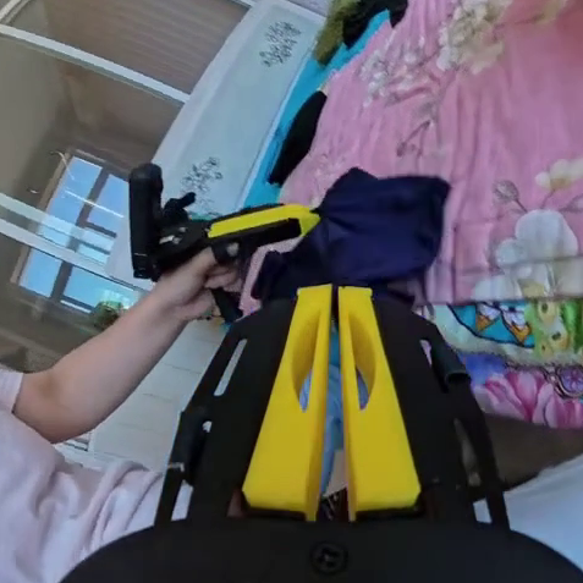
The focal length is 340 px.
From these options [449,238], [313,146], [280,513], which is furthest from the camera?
[313,146]

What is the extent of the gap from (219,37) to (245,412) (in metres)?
2.428

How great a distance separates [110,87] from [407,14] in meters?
1.750

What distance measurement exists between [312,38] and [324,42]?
0.654 metres

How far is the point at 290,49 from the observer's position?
1.788 metres

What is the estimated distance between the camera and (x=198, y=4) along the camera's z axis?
180.5cm

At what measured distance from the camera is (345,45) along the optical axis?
113.1 cm

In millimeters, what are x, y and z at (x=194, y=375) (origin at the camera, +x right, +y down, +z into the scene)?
(-500, 427, 1706)

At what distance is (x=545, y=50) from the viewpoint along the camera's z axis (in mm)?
236

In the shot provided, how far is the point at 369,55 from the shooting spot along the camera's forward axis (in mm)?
794

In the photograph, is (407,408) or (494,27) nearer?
(407,408)

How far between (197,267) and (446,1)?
0.672 metres

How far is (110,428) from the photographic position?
1560 millimetres

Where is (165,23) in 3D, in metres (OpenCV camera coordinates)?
(-0.856, -1.690, 1.744)

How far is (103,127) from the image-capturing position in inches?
67.44

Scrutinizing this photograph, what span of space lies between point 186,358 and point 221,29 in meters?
2.009

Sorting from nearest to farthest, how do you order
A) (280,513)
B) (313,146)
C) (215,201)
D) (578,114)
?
(280,513) < (578,114) < (313,146) < (215,201)

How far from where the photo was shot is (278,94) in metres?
1.744

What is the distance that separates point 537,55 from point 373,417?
40.1cm

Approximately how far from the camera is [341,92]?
2.948ft

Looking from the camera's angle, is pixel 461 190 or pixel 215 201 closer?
pixel 461 190

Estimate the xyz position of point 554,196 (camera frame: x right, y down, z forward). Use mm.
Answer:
(200, -74, 209)

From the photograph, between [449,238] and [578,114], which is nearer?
[578,114]
